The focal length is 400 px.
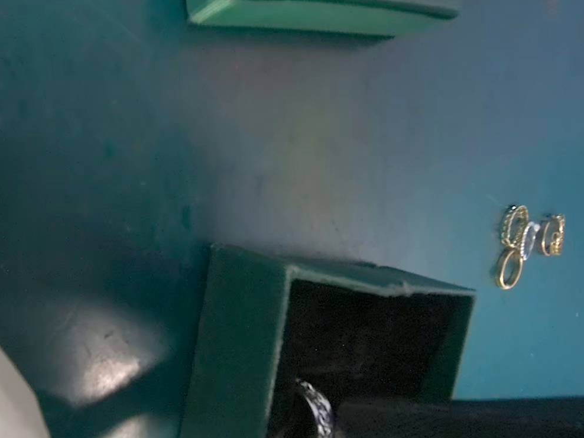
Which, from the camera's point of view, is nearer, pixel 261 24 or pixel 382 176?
pixel 261 24

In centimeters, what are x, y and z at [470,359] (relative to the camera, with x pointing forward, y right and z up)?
(22.0, 8.2, -6.4)

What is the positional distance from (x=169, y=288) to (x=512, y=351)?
213 millimetres

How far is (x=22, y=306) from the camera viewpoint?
3.05 inches

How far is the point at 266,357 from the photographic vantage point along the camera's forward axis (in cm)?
9.6

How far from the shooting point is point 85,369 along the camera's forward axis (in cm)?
8.9

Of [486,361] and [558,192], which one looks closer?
[486,361]

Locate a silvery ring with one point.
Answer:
(320, 417)

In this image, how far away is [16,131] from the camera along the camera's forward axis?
0.073 m

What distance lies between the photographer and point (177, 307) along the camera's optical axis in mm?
105

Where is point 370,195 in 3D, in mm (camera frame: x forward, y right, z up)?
(152, 25, 7)

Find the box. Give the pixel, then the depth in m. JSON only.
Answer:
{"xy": [234, 376], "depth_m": 0.101}

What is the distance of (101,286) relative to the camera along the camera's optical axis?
9.0 cm

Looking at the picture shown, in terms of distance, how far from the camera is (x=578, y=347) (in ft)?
1.024

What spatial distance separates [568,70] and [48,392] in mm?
265

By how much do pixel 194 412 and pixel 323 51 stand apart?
10.7cm

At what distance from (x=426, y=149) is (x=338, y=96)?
0.051m

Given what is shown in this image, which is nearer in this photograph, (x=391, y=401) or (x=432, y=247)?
(x=391, y=401)

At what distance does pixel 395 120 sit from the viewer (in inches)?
6.14
